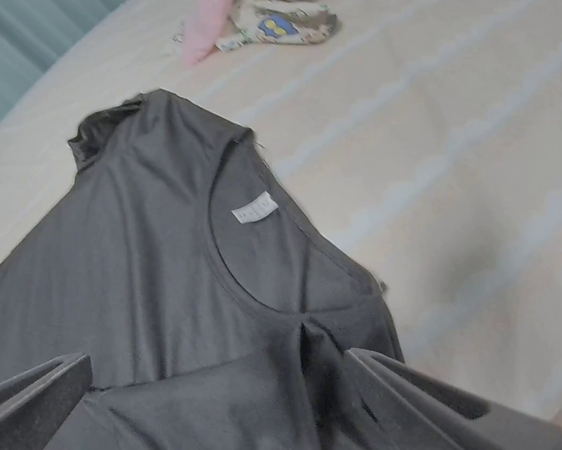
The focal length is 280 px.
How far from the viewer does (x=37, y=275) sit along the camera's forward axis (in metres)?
0.26

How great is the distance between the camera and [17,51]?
86.1 centimetres

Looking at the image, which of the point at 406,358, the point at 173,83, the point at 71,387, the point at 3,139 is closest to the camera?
the point at 71,387

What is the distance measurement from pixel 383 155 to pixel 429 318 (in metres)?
0.11

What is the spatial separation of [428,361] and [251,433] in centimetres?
10.5

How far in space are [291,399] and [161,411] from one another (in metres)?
0.09

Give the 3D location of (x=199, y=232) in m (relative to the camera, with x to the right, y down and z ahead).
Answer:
(-0.064, 0.006, 0.216)

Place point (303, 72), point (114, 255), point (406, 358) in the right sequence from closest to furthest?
1. point (406, 358)
2. point (114, 255)
3. point (303, 72)

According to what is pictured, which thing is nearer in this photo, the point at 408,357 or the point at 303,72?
the point at 408,357

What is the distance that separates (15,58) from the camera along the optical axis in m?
0.88

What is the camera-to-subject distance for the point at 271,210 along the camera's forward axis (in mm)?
205

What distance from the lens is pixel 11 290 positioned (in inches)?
10.56

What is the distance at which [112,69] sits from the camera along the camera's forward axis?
46.2 centimetres

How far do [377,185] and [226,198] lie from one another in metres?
0.12

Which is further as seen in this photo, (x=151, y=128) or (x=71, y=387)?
(x=151, y=128)

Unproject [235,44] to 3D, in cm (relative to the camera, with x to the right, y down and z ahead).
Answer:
(-4.8, -22.8, 31.4)

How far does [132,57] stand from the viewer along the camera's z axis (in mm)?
446

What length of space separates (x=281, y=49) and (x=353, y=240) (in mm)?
239

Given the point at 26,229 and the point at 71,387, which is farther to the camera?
the point at 26,229

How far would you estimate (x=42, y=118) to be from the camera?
522 mm

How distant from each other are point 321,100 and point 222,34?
7.23 inches

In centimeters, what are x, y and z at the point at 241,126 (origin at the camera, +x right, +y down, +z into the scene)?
(-3.4, -9.1, 24.8)

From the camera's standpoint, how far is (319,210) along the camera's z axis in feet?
0.66
